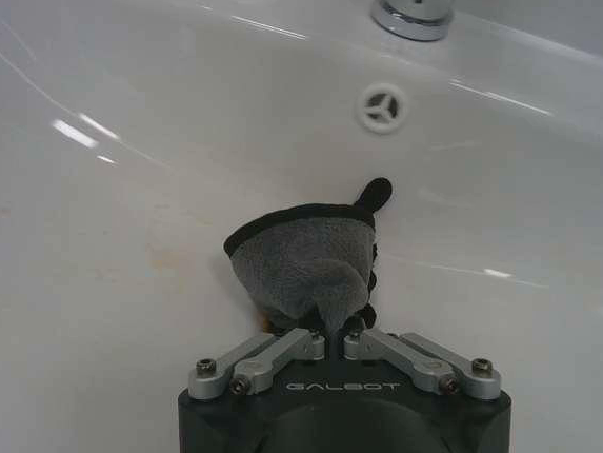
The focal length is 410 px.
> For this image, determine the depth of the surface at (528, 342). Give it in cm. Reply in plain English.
Along the camera's viewing axis, the surface at (528, 342) is 23.7 centimeters out.
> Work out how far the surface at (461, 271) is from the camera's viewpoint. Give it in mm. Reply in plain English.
The estimated depth of the surface at (461, 271) from the camera is 251 millimeters.
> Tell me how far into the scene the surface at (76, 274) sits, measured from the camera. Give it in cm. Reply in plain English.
The surface at (76, 274) sits 23.3 centimeters from the camera.
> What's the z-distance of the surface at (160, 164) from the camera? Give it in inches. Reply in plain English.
Looking through the camera, the surface at (160, 164) is about 10.1 inches away.
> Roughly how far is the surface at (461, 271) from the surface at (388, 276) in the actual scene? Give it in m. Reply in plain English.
A string stretched from the surface at (461, 271) to the surface at (388, 276) would measure 0.044 meters.
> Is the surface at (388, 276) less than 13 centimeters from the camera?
No
